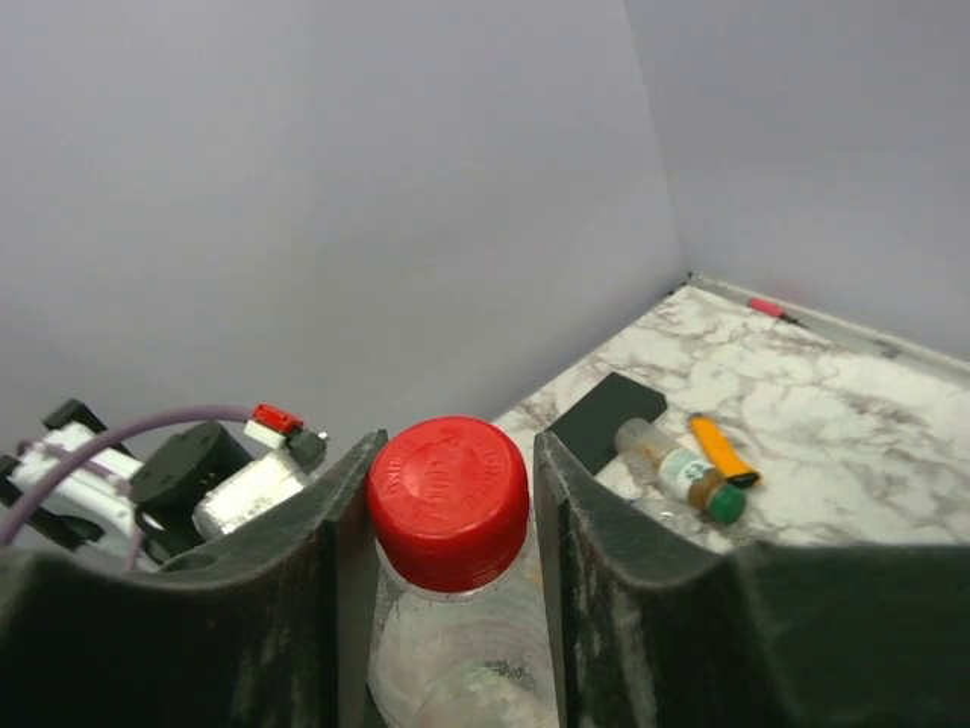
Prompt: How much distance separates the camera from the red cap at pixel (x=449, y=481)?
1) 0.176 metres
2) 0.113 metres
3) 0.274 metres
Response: 2

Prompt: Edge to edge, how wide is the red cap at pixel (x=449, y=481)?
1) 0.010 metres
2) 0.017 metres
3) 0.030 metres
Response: 3

